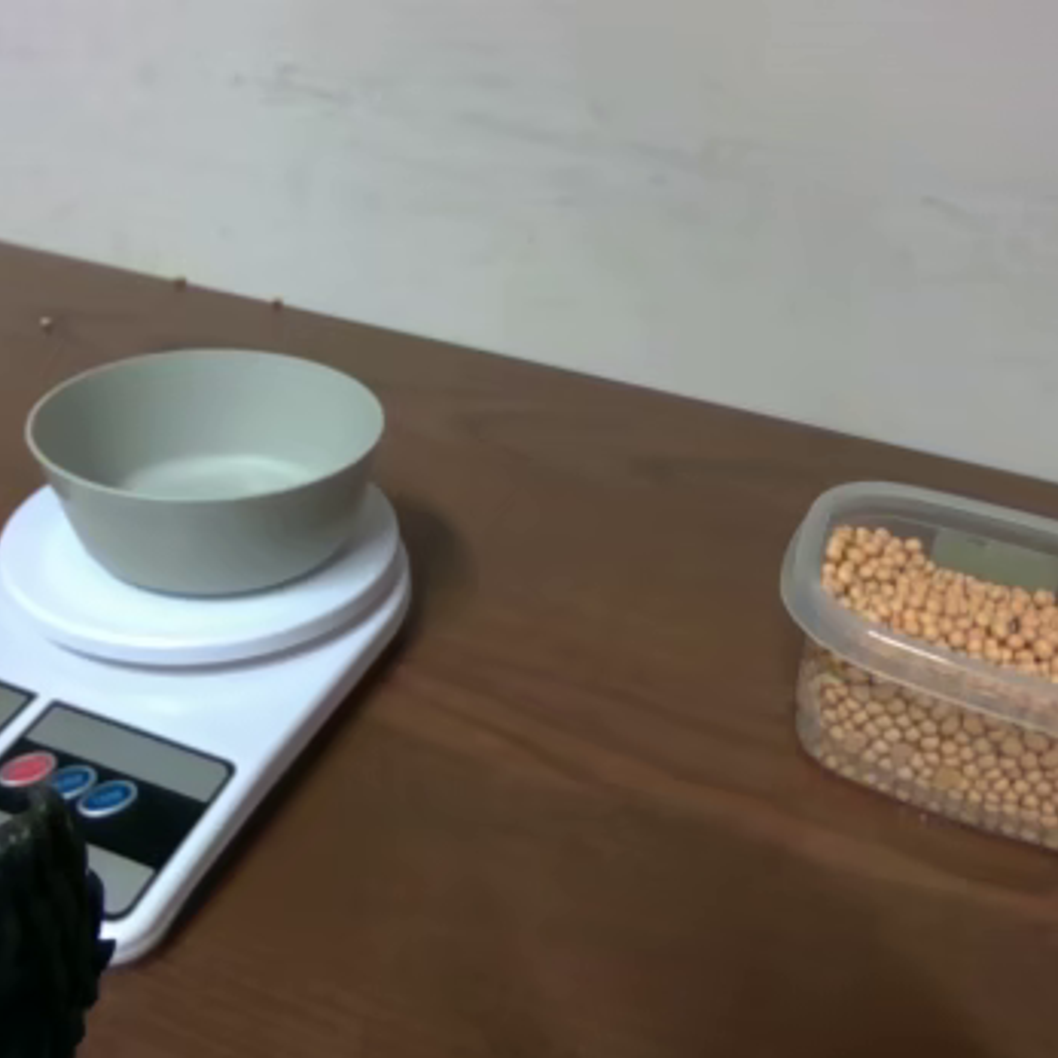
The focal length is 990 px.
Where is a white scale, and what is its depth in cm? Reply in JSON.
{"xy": [44, 675], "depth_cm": 31.3}
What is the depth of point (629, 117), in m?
0.560
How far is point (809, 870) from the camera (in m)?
0.304
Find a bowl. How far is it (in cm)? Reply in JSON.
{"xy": [199, 446], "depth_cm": 39.2}
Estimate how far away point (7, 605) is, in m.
0.337
